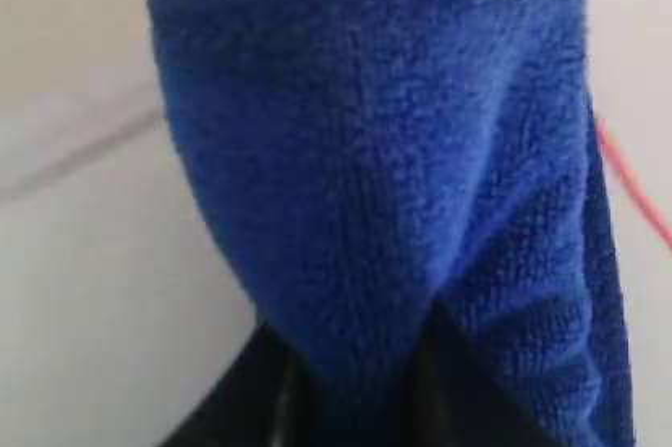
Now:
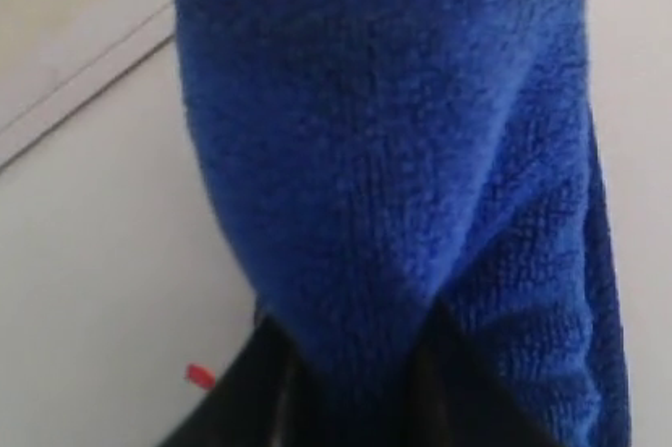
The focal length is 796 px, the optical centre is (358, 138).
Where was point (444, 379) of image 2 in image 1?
on the gripper
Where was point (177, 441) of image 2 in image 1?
on the gripper
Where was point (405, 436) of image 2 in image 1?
on the gripper
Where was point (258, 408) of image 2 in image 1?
on the gripper
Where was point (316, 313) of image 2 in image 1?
moved
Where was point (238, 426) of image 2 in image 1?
on the gripper
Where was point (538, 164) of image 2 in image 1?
moved
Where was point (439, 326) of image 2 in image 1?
on the gripper
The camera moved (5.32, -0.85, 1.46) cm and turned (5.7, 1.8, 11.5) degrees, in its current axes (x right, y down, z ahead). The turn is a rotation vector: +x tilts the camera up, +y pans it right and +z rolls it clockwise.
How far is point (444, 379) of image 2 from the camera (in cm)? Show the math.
Match in image 1: it moves with the camera, so can't triangulate
Depth ≈ 9.0 cm
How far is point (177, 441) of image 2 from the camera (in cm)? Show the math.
Match in image 1: it moves with the camera, so can't triangulate
Depth ≈ 7.8 cm
